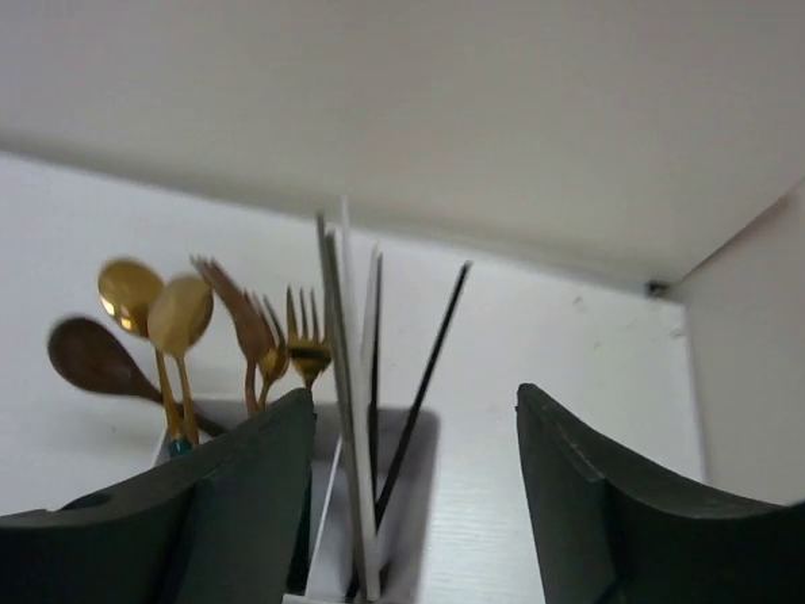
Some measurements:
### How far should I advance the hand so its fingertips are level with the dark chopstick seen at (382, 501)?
Approx. 3.4 cm

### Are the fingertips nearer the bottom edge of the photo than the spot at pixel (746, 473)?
Nope

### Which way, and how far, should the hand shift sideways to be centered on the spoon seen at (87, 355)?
16.0 cm to the left

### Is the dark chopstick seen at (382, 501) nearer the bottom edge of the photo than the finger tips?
Yep

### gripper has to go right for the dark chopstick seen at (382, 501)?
Nope

